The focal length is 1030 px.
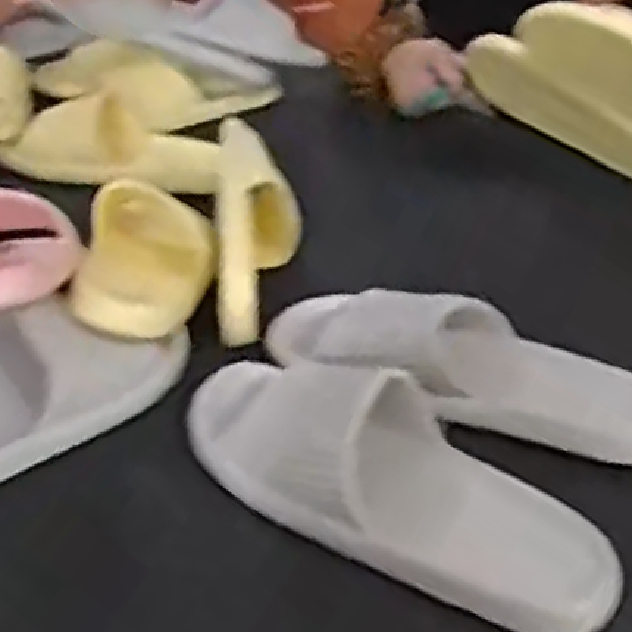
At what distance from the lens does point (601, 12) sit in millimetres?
951

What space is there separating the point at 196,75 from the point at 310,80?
0.151m

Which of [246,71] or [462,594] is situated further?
[246,71]

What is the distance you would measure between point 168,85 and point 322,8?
81.4 centimetres

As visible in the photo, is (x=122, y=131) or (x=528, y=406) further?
(x=122, y=131)

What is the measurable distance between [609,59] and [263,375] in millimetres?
501

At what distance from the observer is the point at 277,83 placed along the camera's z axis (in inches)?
50.29

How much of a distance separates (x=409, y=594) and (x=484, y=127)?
0.685 m

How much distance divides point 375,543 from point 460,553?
49 mm

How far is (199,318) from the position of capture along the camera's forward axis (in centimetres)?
78.3

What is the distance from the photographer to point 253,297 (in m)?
0.792

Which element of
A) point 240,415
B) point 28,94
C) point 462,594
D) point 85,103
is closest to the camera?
point 462,594

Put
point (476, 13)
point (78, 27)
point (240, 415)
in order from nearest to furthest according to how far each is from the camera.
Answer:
point (240, 415) → point (476, 13) → point (78, 27)

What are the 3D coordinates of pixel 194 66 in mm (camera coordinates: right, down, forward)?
(-147, -303, 1229)

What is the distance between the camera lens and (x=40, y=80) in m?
1.338

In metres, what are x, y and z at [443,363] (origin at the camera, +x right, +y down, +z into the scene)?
(0.085, 0.032, 0.702)

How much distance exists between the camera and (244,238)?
80.5 centimetres

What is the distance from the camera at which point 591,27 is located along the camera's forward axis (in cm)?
96.2

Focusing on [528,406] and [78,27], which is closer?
[528,406]

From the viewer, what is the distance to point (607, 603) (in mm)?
595

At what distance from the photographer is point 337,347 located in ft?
2.419

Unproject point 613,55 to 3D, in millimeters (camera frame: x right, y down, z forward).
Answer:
(283, -249, 985)

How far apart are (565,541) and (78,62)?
0.949m
